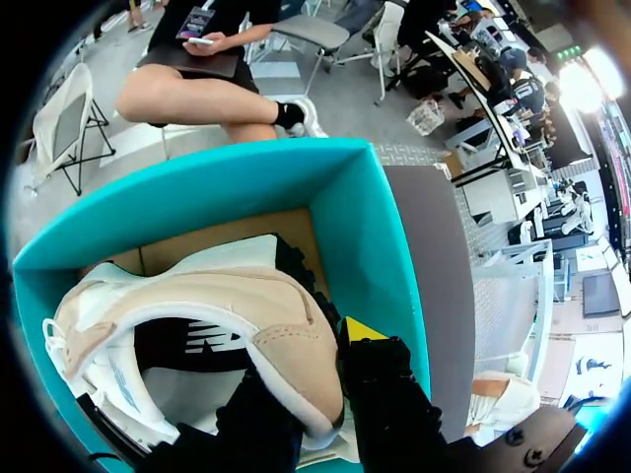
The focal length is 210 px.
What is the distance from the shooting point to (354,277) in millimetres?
179

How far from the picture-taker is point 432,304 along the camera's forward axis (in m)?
0.31

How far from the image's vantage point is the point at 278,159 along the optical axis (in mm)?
109

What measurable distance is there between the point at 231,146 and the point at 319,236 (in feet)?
0.49

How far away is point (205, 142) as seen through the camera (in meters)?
0.90

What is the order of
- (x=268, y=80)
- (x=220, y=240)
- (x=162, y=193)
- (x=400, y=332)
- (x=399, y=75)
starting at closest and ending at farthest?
(x=162, y=193) → (x=400, y=332) → (x=220, y=240) → (x=268, y=80) → (x=399, y=75)

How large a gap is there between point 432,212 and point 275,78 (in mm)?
1479

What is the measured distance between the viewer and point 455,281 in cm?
34.4

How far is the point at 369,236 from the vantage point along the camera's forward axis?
0.14 meters

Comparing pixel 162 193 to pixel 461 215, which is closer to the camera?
pixel 162 193

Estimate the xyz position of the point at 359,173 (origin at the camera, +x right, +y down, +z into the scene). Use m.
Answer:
(0.020, -0.047, 0.135)

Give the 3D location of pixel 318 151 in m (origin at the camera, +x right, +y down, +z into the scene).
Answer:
(-0.006, -0.053, 0.113)

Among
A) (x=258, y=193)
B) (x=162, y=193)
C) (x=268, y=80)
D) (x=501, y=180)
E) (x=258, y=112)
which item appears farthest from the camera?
(x=501, y=180)

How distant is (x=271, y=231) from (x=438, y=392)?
0.44 metres

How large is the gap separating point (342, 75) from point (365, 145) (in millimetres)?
1830

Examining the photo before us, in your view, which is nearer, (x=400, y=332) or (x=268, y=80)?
(x=400, y=332)

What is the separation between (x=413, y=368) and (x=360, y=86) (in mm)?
1914

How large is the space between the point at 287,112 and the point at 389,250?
0.52 metres

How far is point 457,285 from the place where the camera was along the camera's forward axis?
0.35 meters

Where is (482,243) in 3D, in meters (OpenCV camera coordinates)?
(1.575, 0.014, 1.725)

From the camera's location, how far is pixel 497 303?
68.08 inches

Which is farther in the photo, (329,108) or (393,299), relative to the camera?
(329,108)

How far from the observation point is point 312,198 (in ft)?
0.70
